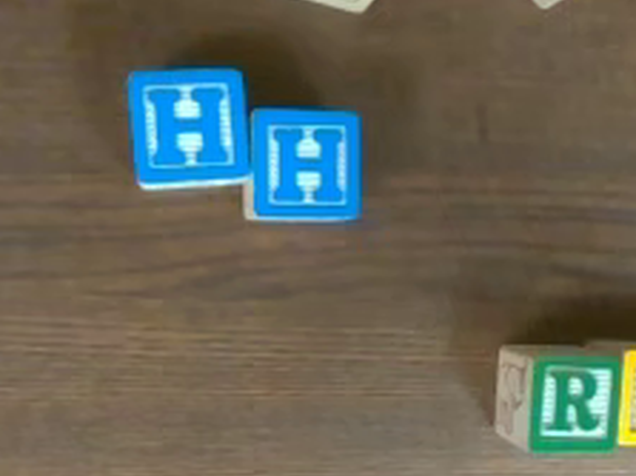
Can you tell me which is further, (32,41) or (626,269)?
(626,269)

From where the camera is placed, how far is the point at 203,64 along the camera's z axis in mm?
292

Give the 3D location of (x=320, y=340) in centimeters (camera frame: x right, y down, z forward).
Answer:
(0.2, 3.3, 29.7)

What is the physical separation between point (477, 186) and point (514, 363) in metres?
0.060

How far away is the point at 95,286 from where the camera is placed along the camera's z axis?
0.287 metres

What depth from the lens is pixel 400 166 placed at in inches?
11.86

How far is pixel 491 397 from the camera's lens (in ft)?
1.002

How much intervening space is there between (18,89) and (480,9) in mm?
144

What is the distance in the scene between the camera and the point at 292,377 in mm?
295

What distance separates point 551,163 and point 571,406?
0.274ft

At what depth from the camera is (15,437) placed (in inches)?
11.14

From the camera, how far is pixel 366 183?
0.300 m

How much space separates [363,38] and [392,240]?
65 millimetres

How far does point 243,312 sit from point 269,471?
0.052m

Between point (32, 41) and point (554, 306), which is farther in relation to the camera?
point (554, 306)

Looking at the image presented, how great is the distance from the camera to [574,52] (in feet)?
1.020

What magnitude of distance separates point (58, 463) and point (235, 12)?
14.6 centimetres

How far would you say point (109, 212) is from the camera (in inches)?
11.33

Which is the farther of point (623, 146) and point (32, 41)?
point (623, 146)

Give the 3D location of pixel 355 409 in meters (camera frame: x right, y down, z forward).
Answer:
(0.013, 0.056, 0.298)

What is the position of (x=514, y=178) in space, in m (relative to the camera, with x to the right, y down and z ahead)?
(0.066, -0.020, 0.307)
